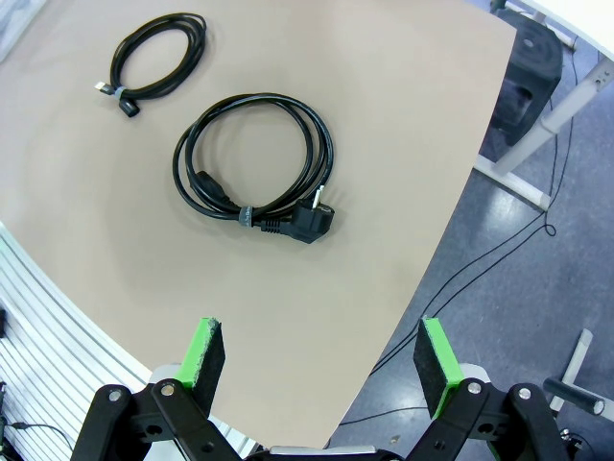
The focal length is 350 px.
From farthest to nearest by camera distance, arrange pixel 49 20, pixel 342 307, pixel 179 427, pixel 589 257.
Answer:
pixel 589 257
pixel 49 20
pixel 342 307
pixel 179 427

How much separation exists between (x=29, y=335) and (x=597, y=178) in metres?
1.982

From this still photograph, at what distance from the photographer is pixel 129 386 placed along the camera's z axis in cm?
49.0

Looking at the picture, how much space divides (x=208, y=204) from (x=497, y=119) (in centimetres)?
124.3

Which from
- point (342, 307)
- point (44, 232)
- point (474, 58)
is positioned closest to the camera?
point (342, 307)

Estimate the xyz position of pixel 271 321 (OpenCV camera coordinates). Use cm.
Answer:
(-3.8, 8.0, 33.3)

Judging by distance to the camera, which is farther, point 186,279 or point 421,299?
point 421,299

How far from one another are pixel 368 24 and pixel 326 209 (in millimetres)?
252

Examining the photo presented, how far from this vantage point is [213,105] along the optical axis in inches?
13.97

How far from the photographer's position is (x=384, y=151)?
344mm

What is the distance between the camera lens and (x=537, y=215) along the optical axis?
114.8 centimetres

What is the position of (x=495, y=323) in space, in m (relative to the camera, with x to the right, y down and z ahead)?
(0.679, 0.306, 1.122)

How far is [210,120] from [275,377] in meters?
0.287

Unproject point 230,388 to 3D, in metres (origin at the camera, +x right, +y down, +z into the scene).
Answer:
(-0.081, 0.152, 0.327)

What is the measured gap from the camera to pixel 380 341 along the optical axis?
31.8 centimetres

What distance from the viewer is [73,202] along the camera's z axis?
0.385 meters

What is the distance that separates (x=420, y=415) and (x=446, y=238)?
0.664 m

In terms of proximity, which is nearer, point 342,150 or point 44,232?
point 342,150

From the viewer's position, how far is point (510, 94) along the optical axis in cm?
114.6

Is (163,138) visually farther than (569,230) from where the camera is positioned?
No

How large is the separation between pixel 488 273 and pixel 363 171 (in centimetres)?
102.4

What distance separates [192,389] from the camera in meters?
0.094

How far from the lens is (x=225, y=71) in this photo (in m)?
0.382
